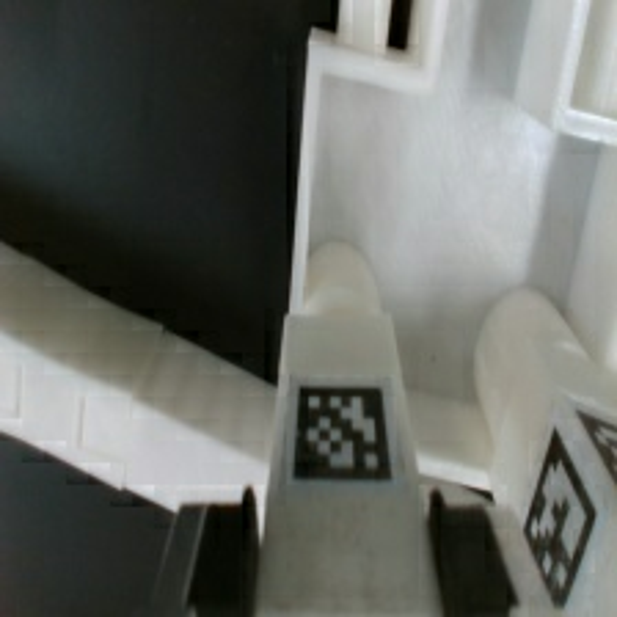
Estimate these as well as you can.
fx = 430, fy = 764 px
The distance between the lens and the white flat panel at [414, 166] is 152 mm.
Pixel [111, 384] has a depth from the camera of 142 mm.
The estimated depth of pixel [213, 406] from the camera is 154 mm.
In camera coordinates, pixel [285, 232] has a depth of 159 mm.
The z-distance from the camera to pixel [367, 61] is 121 mm.
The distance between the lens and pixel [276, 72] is 147 mm.
